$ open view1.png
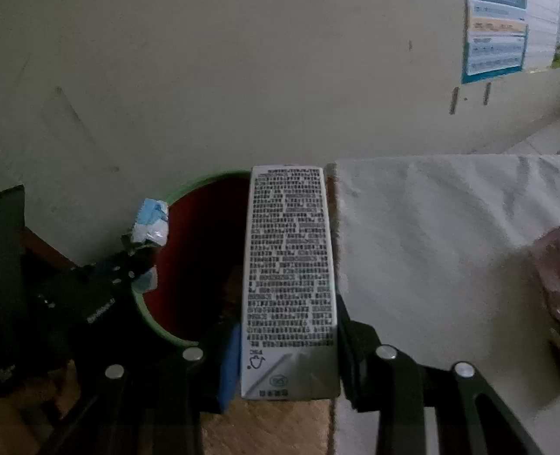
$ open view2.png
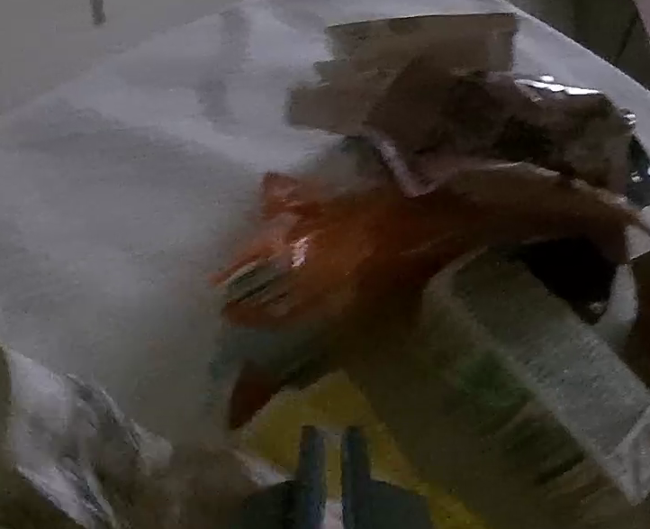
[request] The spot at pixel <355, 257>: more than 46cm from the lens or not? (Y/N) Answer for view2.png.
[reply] N
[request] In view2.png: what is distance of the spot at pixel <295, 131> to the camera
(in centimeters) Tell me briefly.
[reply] About 31.3cm.
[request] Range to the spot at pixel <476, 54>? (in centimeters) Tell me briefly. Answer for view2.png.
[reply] Approximately 22.4cm.
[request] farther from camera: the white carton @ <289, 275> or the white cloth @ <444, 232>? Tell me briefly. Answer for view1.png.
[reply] Looks like the white cloth.
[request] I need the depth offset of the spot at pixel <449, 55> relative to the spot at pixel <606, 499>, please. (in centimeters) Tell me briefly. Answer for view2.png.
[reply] 6.2cm farther.
